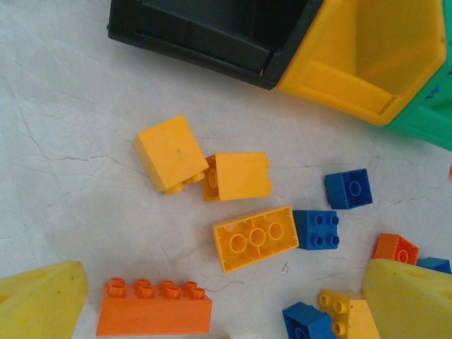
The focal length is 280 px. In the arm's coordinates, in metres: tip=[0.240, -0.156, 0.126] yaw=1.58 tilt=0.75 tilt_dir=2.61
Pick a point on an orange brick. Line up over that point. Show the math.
Orange brick: pixel (142, 308)
Where the gripper would land: (154, 246)
Error right in the picture ≈ -0.012 m
Error up in the picture ≈ -0.031 m
Picture right, in the arm's axes = (cos(yaw), sin(yaw)) = (cos(1.58), sin(1.58)) = (-0.009, 1.000)
Picture up, in the arm's axes = (-sin(yaw), cos(yaw)) = (-1.000, -0.009)
Move = error right × picture right + error up × picture up = -0.012 × (-0.009, 1.000) + (-0.031) × (-1.000, -0.009) = (0.031, -0.012) m
Target = tip + move = (0.240, -0.156) + (0.031, -0.012) = (0.271, -0.168) m
Distance to move = √(0.031² + (-0.012)²) = 0.033 m
Lined up to begin with (within 0.02 m)? 0.033 ≥ 0.02, so no
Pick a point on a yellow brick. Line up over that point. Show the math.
Yellow brick: pixel (236, 176)
Where the gripper would land: (154, 246)
Error right in the picture ≈ 0.045 m
Error up in the picture ≈ 0.047 m
Picture right, in the arm's axes = (cos(yaw), sin(yaw)) = (cos(1.58), sin(1.58)) = (-0.009, 1.000)
Picture up, in the arm's axes = (-sin(yaw), cos(yaw)) = (-1.000, -0.009)
Move = error right × picture right + error up × picture up = 0.045 × (-0.009, 1.000) + 0.047 × (-1.000, -0.009) = (-0.047, 0.045) m
Target = tip + move = (0.240, -0.156) + (-0.047, 0.045) = (0.193, -0.111) m
Distance to move = √((-0.047)² + 0.045²) = 0.065 m
Lined up to begin with (within 0.02 m)? 0.065 ≥ 0.02, so no
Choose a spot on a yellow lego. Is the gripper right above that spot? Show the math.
Yellow lego: pixel (167, 148)
Where the gripper would land: (154, 246)
Error right in the picture ≈ -0.001 m
Error up in the picture ≈ 0.061 m
Picture right, in the arm's axes = (cos(yaw), sin(yaw)) = (cos(1.58), sin(1.58)) = (-0.009, 1.000)
Picture up, in the arm's axes = (-sin(yaw), cos(yaw)) = (-1.000, -0.009)
Move = error right × picture right + error up × picture up = -0.001 × (-0.009, 1.000) + 0.061 × (-1.000, -0.009) = (-0.061, -0.002) m
Target = tip + move = (0.240, -0.156) + (-0.061, -0.002) = (0.179, -0.158) m
Distance to move = √((-0.061)² + (-0.002)²) = 0.061 m
Lined up (within 0.02 m)? 0.061 ≥ 0.02, so no
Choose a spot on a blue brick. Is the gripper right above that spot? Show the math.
Blue brick: pixel (349, 192)
Where the gripper would land: (154, 246)
Error right in the picture ≈ 0.159 m
Error up in the picture ≈ 0.040 m
Picture right, in the arm's axes = (cos(yaw), sin(yaw)) = (cos(1.58), sin(1.58)) = (-0.009, 1.000)
Picture up, in the arm's axes = (-sin(yaw), cos(yaw)) = (-1.000, -0.009)
Move = error right × picture right + error up × picture up = 0.159 × (-0.009, 1.000) + 0.040 × (-1.000, -0.009) = (-0.041, 0.159) m
Target = tip + move = (0.240, -0.156) + (-0.041, 0.159) = (0.199, 0.003) m
Distance to move = √((-0.041)² + 0.159²) = 0.164 m
Lined up (within 0.02 m)? 0.164 ≥ 0.02, so no
